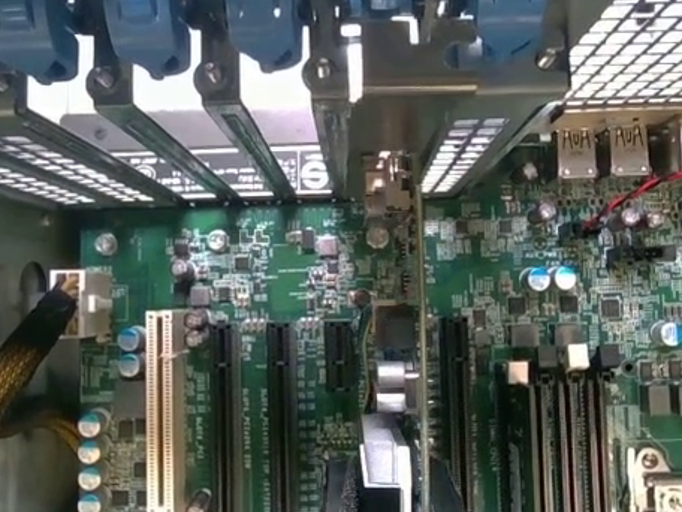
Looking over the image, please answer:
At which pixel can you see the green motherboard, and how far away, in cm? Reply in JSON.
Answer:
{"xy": [266, 265], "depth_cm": 21.7}

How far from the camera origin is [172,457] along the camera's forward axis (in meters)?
0.20

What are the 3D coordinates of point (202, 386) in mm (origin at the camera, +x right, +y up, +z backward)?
(-50, -47, -213)

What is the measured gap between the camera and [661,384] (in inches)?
8.20

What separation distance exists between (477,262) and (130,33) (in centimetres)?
15.0

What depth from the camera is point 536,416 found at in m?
0.20

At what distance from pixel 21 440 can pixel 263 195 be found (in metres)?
0.11

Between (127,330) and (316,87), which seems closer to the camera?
(316,87)

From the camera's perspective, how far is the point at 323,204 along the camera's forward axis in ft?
0.72

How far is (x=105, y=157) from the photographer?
5.89 inches

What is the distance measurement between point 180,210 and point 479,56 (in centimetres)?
14.2

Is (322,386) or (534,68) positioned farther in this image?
(322,386)

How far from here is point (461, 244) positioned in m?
0.21

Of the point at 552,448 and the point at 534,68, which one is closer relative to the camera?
the point at 534,68

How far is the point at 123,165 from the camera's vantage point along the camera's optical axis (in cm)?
15.9

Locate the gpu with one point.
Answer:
(397, 340)

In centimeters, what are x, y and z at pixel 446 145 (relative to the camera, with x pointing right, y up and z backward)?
(2.5, 2.6, -14.2)

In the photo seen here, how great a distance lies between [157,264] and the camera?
0.22 m

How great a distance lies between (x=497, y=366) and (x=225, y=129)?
0.440 feet
